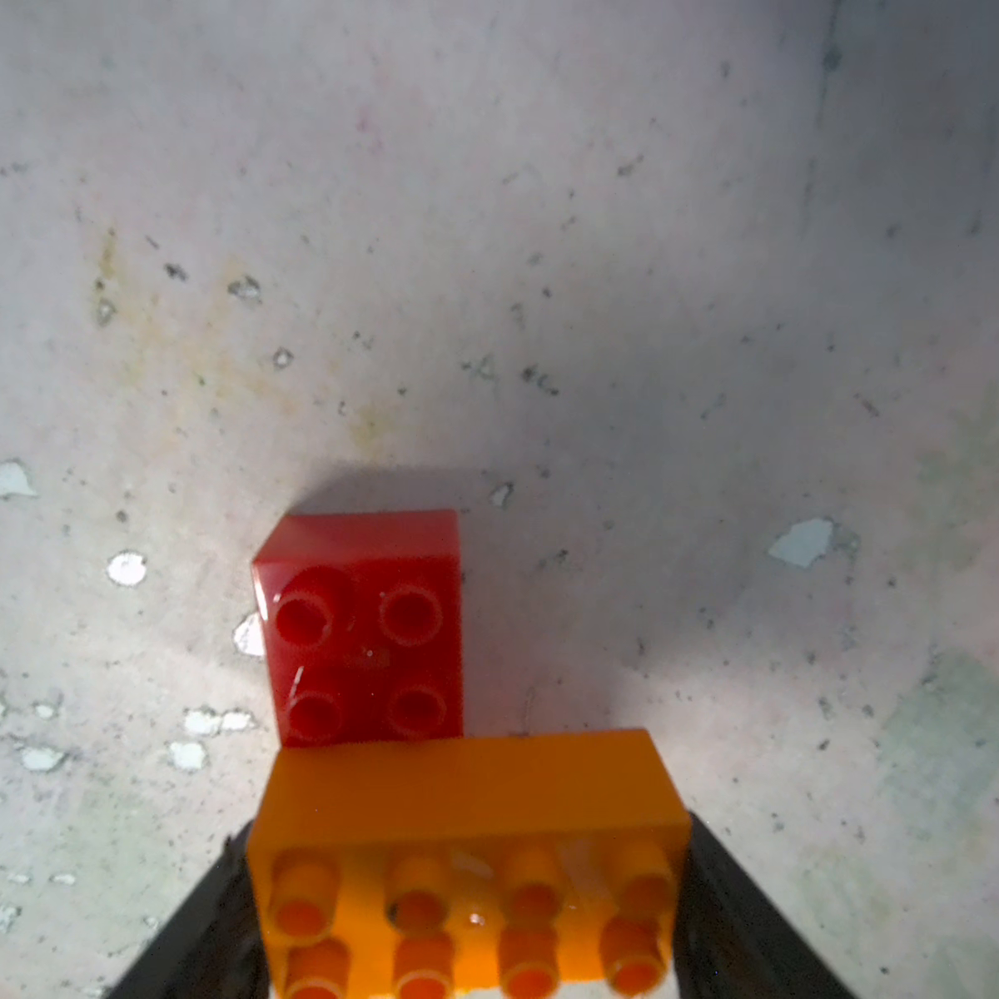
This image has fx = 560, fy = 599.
<question>need to line the fingers up with the red plastic brick at (358, 577), which way, left or right?</question>
<answer>Relative to the end effector, the red plastic brick at (358, 577) falls on the left.</answer>
<question>Does the robot need to move its hand up or down, as its camera sees things, to point at the red plastic brick at (358, 577)?</question>
<answer>For pointing at the red plastic brick at (358, 577), the required shift in the wrist image is up.</answer>
